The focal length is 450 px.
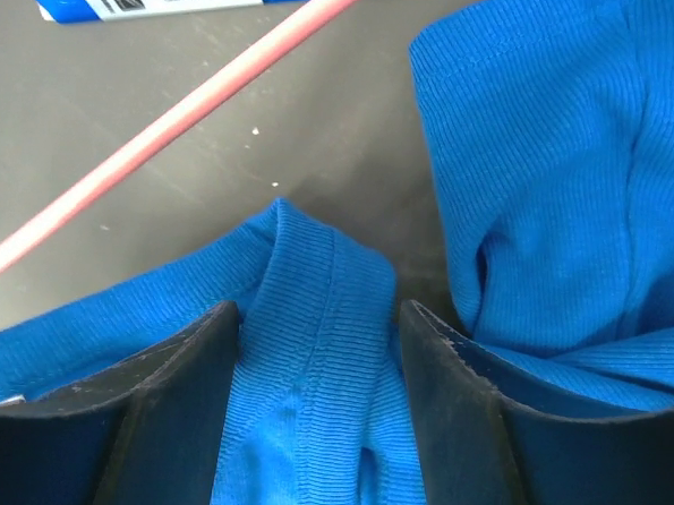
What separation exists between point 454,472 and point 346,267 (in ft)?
0.234

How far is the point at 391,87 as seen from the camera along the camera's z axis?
15.1 centimetres

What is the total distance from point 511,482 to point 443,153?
9.9 centimetres

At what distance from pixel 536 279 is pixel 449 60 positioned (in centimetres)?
7.4

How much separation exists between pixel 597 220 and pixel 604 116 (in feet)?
0.107

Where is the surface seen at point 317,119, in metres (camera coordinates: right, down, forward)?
(-0.007, -0.049, 0.162)

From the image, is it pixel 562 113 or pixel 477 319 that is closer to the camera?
pixel 562 113

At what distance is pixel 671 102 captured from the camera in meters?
0.115

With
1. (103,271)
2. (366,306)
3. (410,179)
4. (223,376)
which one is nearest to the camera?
(223,376)

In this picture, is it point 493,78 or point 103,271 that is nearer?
point 493,78

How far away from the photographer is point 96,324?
0.450 feet

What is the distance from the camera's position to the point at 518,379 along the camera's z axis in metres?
0.084

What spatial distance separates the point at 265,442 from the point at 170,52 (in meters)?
0.147

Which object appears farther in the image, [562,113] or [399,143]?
[399,143]

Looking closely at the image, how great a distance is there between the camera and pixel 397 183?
0.528 feet

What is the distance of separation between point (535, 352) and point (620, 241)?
43mm

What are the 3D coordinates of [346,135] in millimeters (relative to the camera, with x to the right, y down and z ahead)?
(3, -43, 161)

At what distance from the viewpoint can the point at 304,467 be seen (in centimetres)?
13.1

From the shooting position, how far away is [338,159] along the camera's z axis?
16.4 cm

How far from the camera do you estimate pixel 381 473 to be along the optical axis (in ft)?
0.469

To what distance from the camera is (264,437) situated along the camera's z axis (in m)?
0.133

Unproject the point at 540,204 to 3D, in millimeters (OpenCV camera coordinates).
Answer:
(64, -15, 139)

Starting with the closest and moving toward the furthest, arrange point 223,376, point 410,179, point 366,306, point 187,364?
point 187,364
point 223,376
point 366,306
point 410,179
